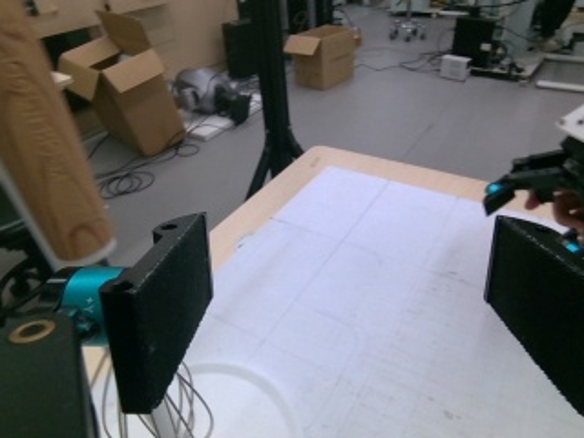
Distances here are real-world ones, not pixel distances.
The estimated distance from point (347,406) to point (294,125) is 2.30 meters.
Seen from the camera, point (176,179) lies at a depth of 2.05 meters.
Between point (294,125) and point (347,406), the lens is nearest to point (347,406).
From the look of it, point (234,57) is 3.15 meters from the camera.
